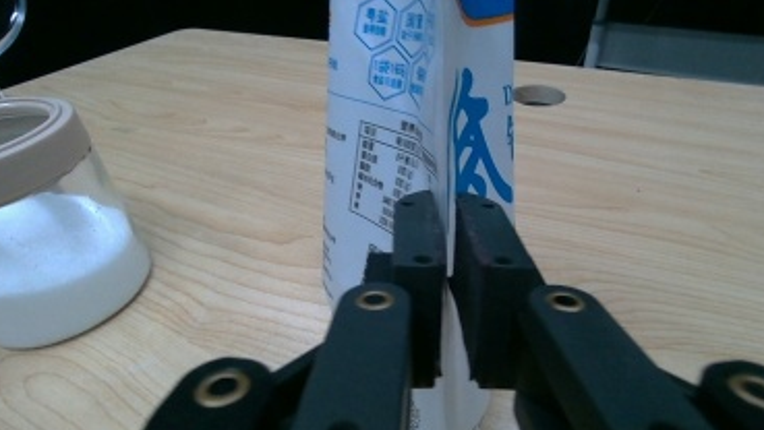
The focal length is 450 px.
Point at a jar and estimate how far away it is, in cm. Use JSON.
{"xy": [59, 253], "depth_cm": 19.1}
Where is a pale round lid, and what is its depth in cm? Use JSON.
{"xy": [27, 135], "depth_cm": 17.3}
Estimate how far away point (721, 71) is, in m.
1.339
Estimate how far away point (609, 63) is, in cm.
149.1
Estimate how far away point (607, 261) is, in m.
0.233
